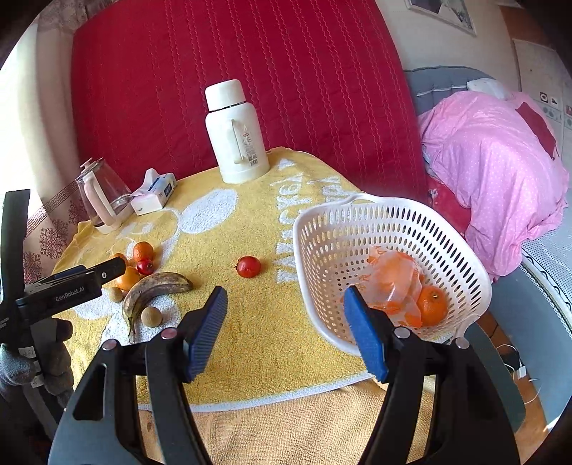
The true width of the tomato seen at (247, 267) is 2.9 cm.
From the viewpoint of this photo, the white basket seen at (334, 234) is 23.6 cm away.
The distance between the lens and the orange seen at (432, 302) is 15.3 cm.
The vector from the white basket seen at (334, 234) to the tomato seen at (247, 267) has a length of 10.8 cm.
